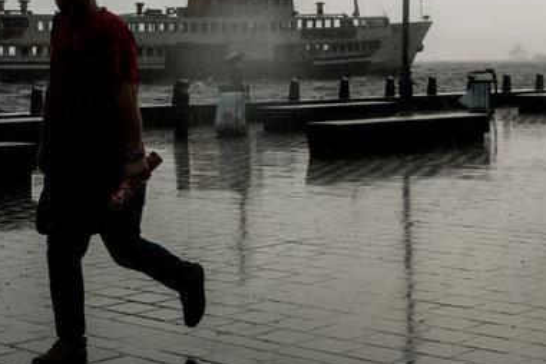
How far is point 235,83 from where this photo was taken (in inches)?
814

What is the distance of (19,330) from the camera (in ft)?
17.4

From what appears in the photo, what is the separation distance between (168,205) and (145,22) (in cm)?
6980

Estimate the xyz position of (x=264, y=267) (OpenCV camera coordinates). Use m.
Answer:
(-0.05, 0.53, 7.03)

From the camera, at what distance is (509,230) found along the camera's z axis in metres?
8.59

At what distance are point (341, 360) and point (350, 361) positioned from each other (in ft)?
0.14

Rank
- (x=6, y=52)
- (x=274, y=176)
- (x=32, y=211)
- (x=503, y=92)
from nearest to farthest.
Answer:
(x=32, y=211) → (x=274, y=176) → (x=503, y=92) → (x=6, y=52)

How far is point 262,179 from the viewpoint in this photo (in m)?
12.5

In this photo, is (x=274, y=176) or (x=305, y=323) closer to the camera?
(x=305, y=323)

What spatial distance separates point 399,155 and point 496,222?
668cm

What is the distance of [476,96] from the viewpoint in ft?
81.5

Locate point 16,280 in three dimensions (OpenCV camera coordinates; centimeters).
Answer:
(-152, 58, 660)

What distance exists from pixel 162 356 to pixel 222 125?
1537cm

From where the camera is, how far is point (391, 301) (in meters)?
5.95

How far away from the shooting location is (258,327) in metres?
5.35

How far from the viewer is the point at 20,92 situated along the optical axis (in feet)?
215

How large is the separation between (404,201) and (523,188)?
1737mm

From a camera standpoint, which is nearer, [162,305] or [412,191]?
[162,305]

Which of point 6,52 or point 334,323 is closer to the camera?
point 334,323

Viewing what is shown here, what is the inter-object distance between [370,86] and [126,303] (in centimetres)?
6822

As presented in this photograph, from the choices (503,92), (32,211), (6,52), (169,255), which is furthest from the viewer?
(6,52)

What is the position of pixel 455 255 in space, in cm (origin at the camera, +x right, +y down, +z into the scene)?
(118, 48, 742)

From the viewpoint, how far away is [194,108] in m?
23.8
